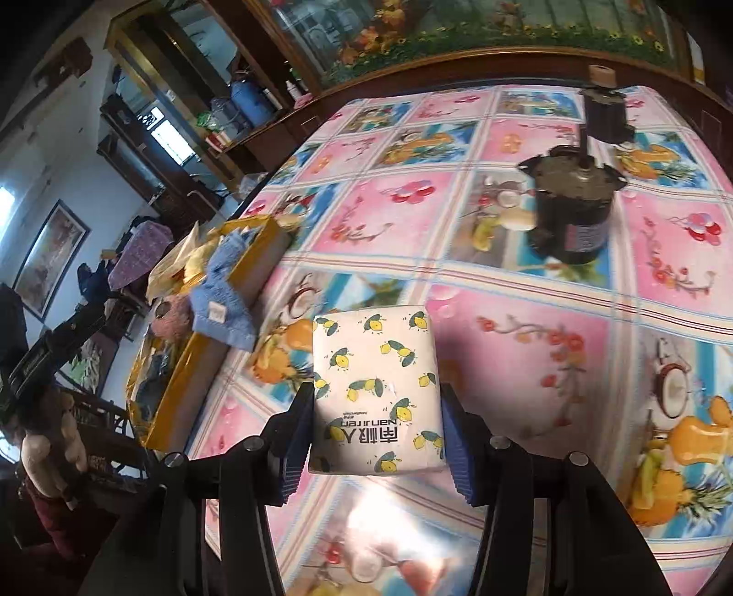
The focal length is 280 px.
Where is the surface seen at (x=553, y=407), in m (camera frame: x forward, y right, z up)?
(0.126, 0.099, -0.050)

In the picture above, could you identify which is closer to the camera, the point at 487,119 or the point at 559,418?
the point at 559,418

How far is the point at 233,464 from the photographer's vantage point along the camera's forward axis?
61 mm

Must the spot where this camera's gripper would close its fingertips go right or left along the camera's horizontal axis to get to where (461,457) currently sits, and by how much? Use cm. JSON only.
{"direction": "right", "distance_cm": 2.5}

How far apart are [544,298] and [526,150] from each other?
19.6 cm

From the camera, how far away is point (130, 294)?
8.411 ft

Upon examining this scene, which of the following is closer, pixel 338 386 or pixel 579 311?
pixel 338 386

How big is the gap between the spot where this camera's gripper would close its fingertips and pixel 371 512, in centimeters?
7.9

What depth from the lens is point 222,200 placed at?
3257 mm

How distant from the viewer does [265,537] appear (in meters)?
0.043

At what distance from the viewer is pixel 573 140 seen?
0.218m

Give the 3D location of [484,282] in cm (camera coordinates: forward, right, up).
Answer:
(18.4, 7.7, 2.3)

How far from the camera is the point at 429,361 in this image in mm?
109

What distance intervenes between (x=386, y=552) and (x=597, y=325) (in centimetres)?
18.4

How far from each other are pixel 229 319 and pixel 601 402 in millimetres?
296

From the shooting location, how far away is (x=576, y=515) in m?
0.040

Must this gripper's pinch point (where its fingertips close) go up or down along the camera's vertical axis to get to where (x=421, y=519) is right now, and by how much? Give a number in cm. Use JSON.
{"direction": "down", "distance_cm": 7.6}

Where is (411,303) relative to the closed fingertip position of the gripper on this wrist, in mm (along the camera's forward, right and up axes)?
(72, 26, 46)

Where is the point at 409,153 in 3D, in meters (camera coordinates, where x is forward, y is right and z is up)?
(0.322, 0.047, 0.211)

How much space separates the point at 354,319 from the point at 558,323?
0.125 metres

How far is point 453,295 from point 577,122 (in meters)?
0.324

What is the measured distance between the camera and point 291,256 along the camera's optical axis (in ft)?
1.002

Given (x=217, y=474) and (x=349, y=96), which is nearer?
(x=217, y=474)

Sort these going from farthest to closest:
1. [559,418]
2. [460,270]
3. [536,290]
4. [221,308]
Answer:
[221,308] → [460,270] → [536,290] → [559,418]

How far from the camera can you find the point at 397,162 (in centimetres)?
31.9

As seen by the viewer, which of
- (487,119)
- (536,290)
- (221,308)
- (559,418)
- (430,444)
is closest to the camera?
(430,444)

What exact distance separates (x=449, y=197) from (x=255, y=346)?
0.764 ft
